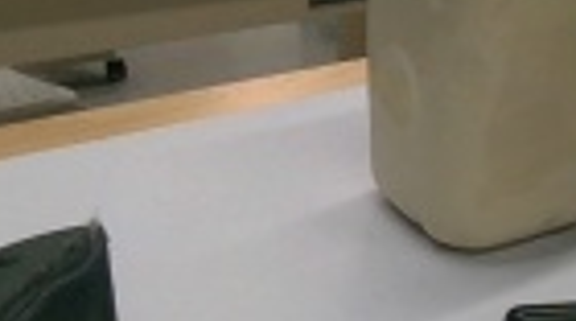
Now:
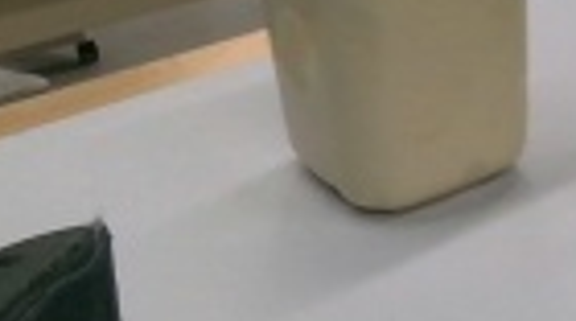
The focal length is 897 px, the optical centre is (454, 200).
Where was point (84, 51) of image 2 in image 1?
[112, 69]
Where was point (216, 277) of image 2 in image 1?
[299, 298]
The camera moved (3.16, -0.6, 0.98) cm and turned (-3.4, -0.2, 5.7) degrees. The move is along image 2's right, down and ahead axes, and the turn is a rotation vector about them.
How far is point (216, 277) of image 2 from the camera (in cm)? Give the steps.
In image 1: (299, 298)
Lens distortion: small
With the camera's turn undone = (299, 298) rotated by (3.4, 0.2, -5.7) degrees = (311, 259)
Shift in x = 311 - 216 = 95 px
Pixels from centre = 311 - 454 = -143 px
Depth = (focal length * move right - pixels from centre * move ahead) / shift = (897 * 3.16 - (-143) * 0.98) / 95 = (2834.52 - (-140.14)) / 95 = 2974.66 / 95 = 31.3 cm
